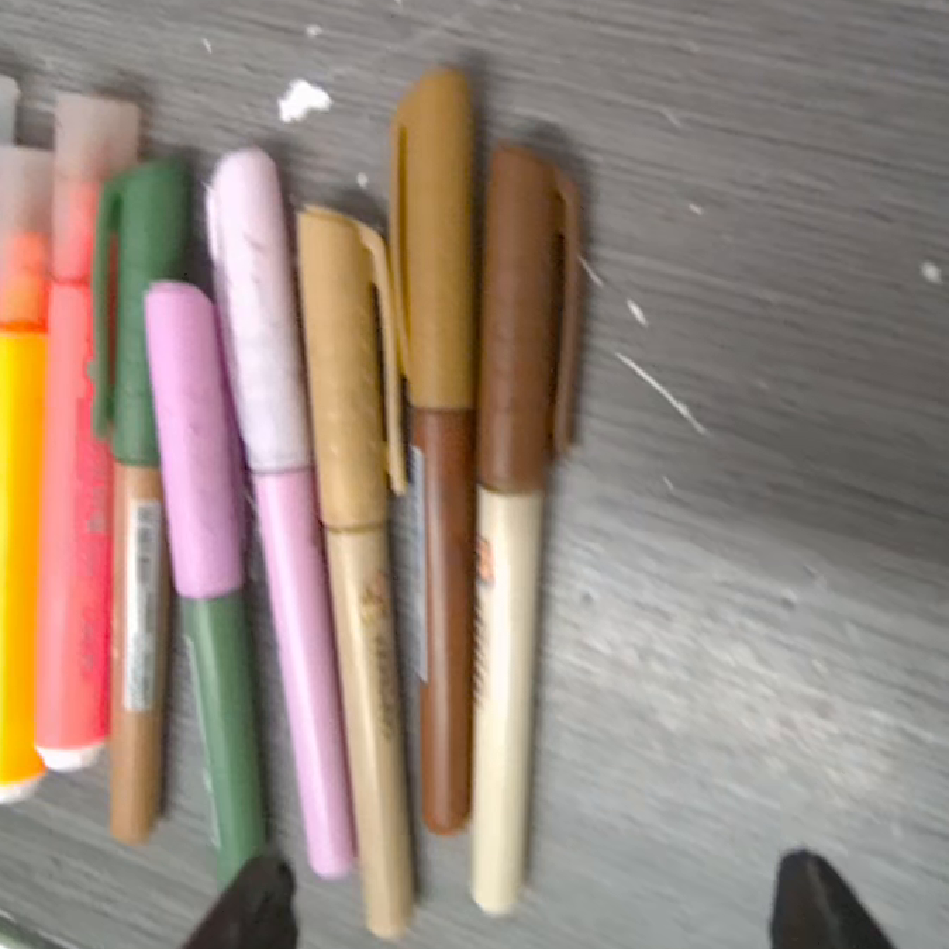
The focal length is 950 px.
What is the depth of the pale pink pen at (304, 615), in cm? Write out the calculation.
Real size ≈ 13.7 cm
Opposite edges: (236, 152), (343, 874)
Size in pixels = √((343 - 236)² + (874 - 152)²) = 730 px
Depth = focal length × real size / size in pixels = 950 × 13.7 / 730 = 17.8 cm
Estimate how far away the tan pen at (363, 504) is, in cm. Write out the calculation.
Real size ≈ 13.5 cm
Opposite edges: (341, 216), (396, 935)
Size in pixels = √((396 - 341)² + (935 - 216)²) = 721 px
Depth = focal length × real size / size in pixels = 950 × 13.5 / 721 = 17.8 cm
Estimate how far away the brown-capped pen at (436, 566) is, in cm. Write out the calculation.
Real size ≈ 13.6 cm
Opposite edges: (432, 72), (439, 834)
Size in pixels = √((439 - 432)² + (834 - 72)²) = 762 px
Depth = focal length × real size / size in pixels = 950 × 13.6 / 762 = 17.0 cm
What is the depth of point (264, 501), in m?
0.187
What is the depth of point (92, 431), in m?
0.194
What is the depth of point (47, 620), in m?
0.199
